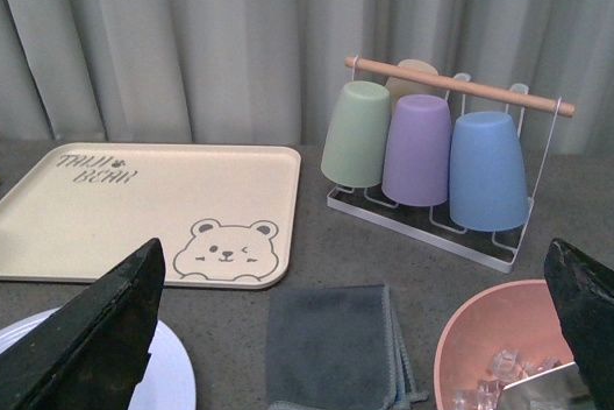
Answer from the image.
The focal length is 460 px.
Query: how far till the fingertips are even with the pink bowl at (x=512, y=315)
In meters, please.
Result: 0.169 meters
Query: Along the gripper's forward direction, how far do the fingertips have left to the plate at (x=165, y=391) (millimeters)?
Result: 140 millimeters
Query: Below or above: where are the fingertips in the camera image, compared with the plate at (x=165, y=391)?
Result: above
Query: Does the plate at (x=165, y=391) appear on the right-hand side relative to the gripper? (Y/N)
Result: N
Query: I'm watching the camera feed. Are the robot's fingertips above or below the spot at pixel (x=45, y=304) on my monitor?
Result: above
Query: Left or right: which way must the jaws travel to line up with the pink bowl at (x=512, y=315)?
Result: right
